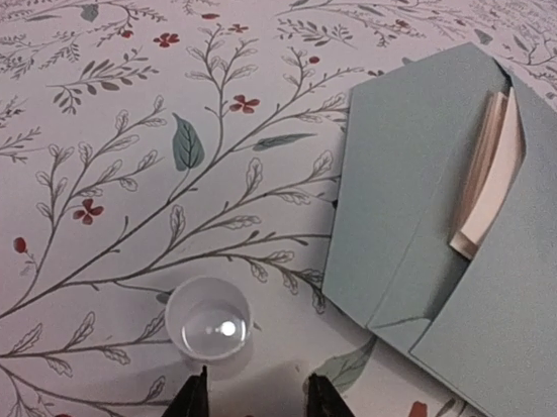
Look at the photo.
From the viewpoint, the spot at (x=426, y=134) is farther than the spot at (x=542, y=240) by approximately 41 mm.
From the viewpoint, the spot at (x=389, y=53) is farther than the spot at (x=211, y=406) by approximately 109 mm.
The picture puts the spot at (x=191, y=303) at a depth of 102 mm.
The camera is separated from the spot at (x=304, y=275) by 119 mm.
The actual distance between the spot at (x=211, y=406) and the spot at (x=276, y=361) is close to 25 mm.
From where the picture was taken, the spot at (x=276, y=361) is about 102 mm away.
